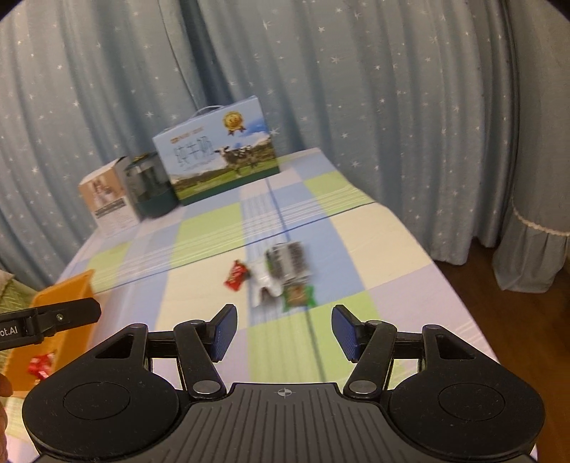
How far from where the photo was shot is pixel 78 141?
687 millimetres

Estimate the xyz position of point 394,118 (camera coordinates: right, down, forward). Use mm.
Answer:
(415, -481, 861)

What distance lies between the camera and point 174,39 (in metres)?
0.540

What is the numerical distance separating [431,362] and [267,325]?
262mm

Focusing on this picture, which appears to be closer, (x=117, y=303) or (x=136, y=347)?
(x=136, y=347)

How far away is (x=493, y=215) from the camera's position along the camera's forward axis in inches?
41.11

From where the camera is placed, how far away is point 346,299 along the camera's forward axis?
12.18 inches

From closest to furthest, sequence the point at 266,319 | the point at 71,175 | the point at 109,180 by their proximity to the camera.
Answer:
the point at 266,319, the point at 109,180, the point at 71,175

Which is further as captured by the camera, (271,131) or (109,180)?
(271,131)

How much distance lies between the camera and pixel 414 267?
1.031 feet

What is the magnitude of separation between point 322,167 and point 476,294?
1024 millimetres

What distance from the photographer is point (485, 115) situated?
730mm

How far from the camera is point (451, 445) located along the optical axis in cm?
3.3

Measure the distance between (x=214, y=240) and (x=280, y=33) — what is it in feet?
2.135

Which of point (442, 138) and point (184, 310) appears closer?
point (184, 310)

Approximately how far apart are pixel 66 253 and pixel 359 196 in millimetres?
1272

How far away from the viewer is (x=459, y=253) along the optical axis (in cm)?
113.1

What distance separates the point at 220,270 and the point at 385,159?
31.44 inches

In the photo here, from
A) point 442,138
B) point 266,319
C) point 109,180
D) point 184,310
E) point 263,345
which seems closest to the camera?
point 263,345

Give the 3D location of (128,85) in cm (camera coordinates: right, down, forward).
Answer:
(-52.8, -55.0, 67.4)

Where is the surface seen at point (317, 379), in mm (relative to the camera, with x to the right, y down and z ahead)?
(34, 130, 238)

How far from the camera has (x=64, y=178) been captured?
29.58 inches

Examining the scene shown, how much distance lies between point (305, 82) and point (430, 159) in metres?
0.616
